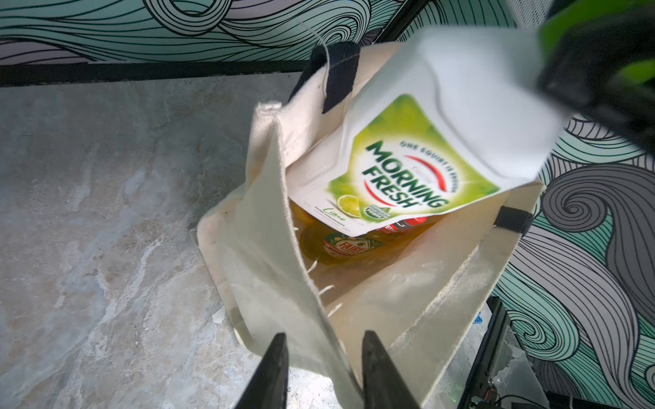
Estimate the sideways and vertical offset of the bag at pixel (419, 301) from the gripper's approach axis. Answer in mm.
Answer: It's 72 millimetres to the right and 48 millimetres down in the gripper's frame.
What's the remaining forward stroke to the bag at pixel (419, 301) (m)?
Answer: The bag at pixel (419, 301) is 0.062 metres ahead.
